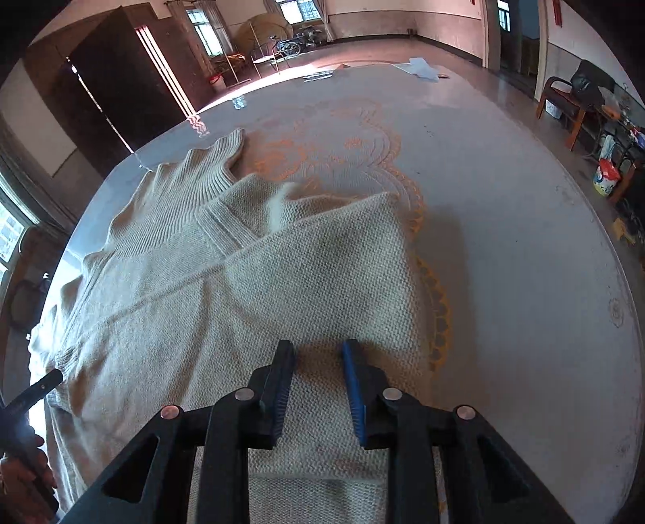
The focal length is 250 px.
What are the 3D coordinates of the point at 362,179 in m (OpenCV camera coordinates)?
(0.035, -0.079, 0.178)

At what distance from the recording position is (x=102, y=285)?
0.678 ft

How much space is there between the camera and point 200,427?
0.063 meters

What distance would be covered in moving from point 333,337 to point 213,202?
16.3 centimetres

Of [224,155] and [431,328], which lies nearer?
[431,328]

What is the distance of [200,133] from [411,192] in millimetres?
365

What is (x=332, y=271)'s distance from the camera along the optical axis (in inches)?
5.10

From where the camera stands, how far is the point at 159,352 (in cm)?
14.7

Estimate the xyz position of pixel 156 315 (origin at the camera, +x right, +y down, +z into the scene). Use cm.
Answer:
(-12.4, 2.5, 16.2)

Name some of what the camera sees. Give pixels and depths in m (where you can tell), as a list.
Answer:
- folded sleeve (323, 274): 0.130 m
- ribbed collar (190, 186): 0.237 m
- dark cabinet (113, 81)

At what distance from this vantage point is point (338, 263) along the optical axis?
13.0 centimetres

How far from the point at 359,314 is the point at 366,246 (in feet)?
0.120

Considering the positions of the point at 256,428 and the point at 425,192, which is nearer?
the point at 256,428

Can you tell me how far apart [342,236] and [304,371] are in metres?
0.074

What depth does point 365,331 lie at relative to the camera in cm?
11.4

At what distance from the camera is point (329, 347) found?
116 millimetres

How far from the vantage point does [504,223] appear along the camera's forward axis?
13.2 cm

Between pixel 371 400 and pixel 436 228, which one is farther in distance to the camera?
pixel 436 228
